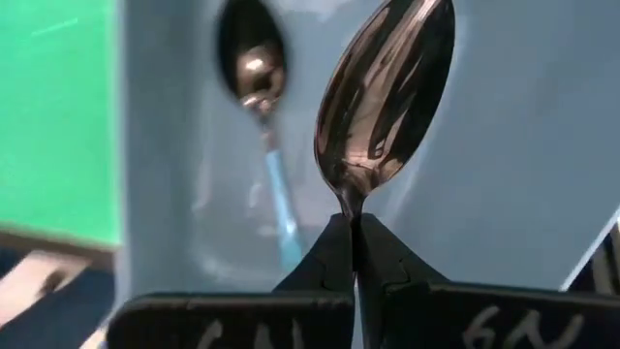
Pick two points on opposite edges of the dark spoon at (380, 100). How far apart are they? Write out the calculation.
True size ≈ 3.5 cm
Opposite edges: (331, 80), (431, 122)
Size in pixels = √((431 - 331)² + (122 - 80)²) = 108 px
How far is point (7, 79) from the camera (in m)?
0.190
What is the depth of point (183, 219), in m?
0.223
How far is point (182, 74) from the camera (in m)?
0.182
